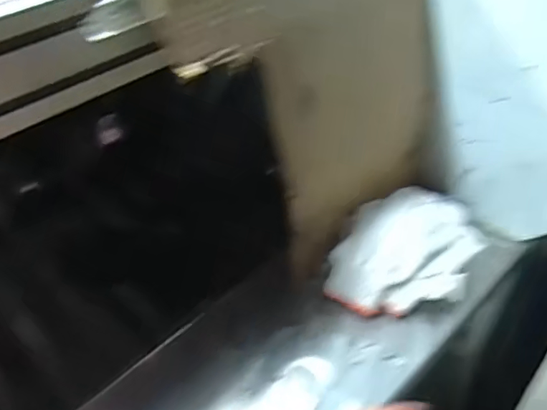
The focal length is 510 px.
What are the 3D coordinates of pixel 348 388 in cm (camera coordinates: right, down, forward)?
(8.0, 19.8, 55.0)

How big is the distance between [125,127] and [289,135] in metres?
0.543

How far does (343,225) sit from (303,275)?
0.272 ft

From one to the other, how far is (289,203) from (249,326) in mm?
208

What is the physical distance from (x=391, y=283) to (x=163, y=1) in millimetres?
391

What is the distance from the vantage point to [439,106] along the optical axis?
26.46 inches

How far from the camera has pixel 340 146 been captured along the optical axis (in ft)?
1.880

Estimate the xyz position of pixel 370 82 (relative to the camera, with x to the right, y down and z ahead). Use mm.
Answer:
(107, -134, 561)

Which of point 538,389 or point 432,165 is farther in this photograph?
point 432,165

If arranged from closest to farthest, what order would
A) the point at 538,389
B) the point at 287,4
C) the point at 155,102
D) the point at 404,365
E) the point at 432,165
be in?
the point at 287,4, the point at 538,389, the point at 404,365, the point at 432,165, the point at 155,102

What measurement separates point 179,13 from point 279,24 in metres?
0.095

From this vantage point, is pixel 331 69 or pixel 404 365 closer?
pixel 331 69

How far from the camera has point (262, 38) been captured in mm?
450

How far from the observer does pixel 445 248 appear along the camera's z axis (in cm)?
61.4

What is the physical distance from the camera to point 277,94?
1.590ft

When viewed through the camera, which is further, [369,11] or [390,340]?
[390,340]

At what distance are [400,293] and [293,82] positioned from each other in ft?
0.919

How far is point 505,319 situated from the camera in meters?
0.837

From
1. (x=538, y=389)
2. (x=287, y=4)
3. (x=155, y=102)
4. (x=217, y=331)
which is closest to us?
(x=287, y=4)

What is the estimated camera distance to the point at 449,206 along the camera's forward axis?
656mm

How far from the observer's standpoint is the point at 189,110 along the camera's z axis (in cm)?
101.1

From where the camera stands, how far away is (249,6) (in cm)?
43.4

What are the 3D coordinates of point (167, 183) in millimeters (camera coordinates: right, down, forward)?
(-213, -42, 1027)
